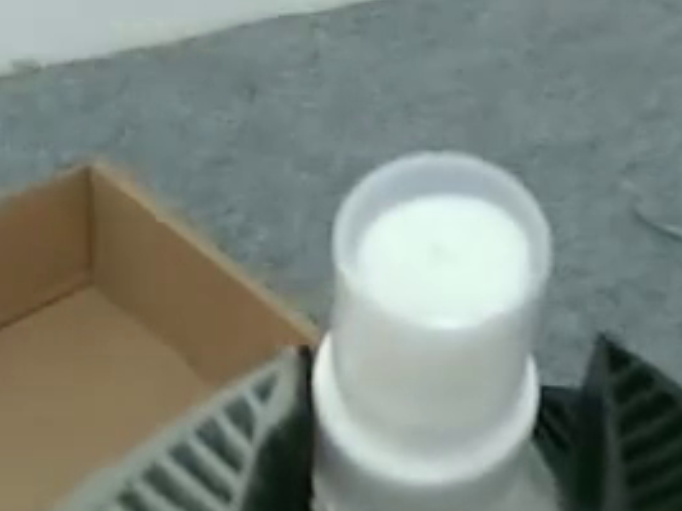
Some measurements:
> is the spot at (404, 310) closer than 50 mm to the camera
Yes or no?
no
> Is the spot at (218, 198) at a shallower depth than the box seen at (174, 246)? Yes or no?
no
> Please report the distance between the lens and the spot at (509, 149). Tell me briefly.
510 mm, roughly.
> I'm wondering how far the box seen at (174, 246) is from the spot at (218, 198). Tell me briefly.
100 mm
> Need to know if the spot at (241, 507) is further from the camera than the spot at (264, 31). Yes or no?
no
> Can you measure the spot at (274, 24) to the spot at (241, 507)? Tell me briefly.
Close to 493 mm.
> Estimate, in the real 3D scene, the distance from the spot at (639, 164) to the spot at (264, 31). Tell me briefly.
197 mm
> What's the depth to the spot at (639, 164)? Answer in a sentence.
That's 511 mm.
